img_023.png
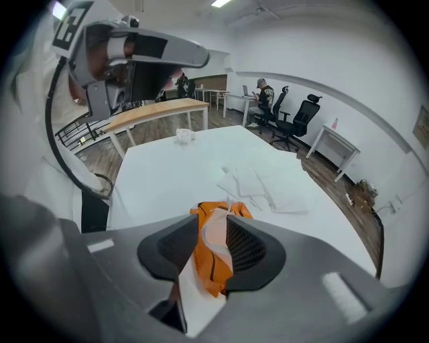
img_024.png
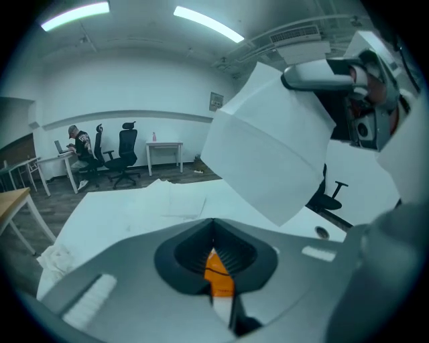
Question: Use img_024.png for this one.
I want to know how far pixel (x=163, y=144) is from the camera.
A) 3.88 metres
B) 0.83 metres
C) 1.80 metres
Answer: C)

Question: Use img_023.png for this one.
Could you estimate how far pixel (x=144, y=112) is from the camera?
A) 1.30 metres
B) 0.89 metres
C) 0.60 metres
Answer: B)

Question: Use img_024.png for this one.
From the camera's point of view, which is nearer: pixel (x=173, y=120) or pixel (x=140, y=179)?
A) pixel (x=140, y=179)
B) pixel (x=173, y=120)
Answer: A)

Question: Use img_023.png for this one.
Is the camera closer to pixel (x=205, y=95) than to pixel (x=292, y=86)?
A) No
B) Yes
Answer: A)

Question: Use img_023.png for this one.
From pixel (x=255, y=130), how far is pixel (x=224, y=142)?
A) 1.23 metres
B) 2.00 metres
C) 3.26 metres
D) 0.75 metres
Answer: B)

